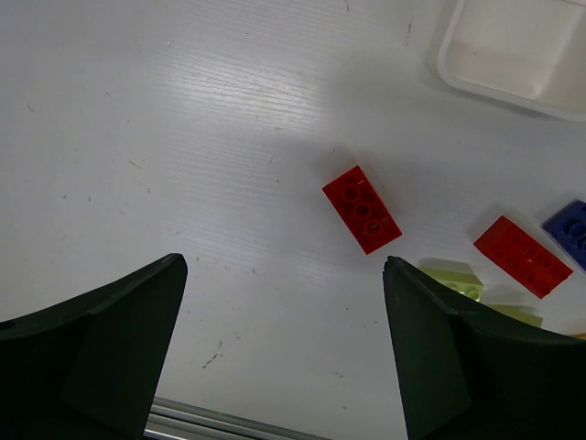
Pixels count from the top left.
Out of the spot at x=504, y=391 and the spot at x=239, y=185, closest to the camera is the spot at x=504, y=391.
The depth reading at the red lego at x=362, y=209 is 0.270 m.
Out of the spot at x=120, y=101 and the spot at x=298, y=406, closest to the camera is the spot at x=120, y=101.
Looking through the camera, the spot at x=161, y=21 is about 0.262 m away.
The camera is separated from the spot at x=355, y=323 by 0.324 m.
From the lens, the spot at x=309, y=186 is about 0.289 m away.
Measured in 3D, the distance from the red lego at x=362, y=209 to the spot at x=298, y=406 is 0.221 m.
